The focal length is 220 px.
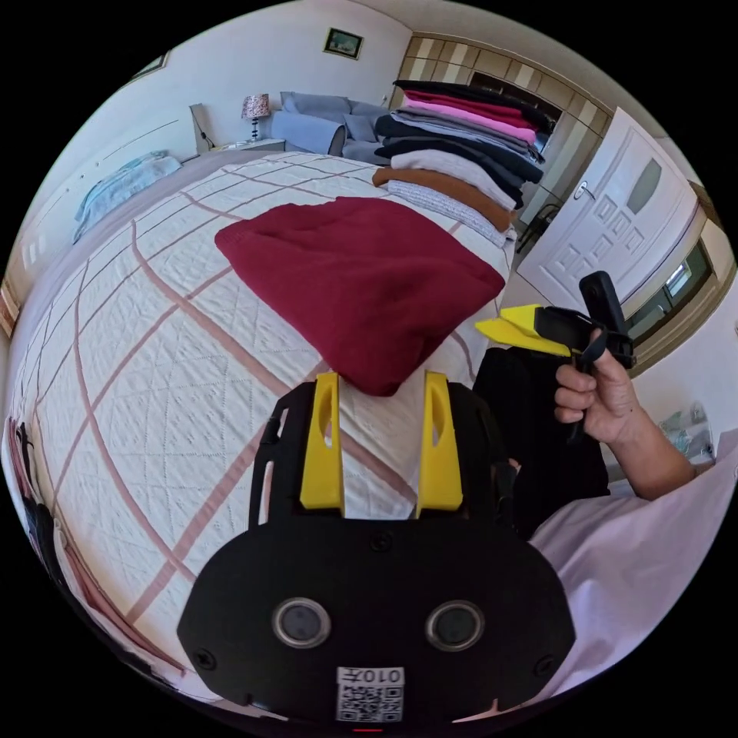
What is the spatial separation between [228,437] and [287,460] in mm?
130

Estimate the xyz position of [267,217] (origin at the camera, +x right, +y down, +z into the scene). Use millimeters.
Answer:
(-164, -250, 257)

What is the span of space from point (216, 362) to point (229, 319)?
0.057 meters

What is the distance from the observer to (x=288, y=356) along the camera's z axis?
0.205 metres

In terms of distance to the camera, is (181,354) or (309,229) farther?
(309,229)

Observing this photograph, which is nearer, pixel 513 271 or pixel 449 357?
pixel 449 357

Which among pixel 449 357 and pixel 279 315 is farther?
pixel 449 357

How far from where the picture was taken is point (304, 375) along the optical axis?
200 millimetres

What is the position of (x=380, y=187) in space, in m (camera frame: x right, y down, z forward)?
(0.020, -0.545, 0.476)

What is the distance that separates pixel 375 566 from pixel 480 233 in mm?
627

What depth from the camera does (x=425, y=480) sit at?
0.222 ft

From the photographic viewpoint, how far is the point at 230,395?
17.5cm

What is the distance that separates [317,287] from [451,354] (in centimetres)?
18.2

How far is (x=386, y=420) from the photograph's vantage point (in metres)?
0.204

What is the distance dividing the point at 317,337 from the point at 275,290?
0.253 ft

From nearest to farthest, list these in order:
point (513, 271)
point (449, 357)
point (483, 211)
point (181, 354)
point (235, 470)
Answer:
point (235, 470)
point (181, 354)
point (449, 357)
point (483, 211)
point (513, 271)

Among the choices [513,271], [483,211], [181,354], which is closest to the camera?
[181,354]

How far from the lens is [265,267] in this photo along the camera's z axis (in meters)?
0.215

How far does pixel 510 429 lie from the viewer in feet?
0.969

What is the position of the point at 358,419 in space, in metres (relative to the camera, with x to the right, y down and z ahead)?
(-0.013, 0.038, 0.196)

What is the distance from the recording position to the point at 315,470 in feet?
0.232

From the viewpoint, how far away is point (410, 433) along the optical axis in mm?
210

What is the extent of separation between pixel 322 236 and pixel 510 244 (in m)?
0.509
